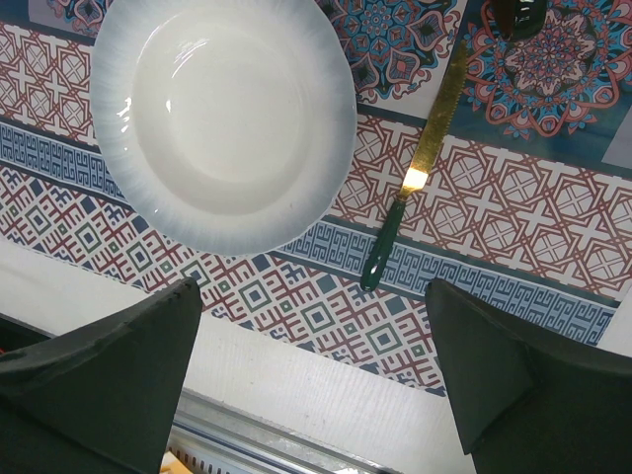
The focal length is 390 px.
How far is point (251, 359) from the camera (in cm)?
38.7
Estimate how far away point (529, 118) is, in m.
0.26
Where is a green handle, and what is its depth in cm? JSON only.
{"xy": [378, 257], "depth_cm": 31.2}
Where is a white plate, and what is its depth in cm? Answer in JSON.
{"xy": [222, 99], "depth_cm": 29.9}
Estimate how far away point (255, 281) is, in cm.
35.6
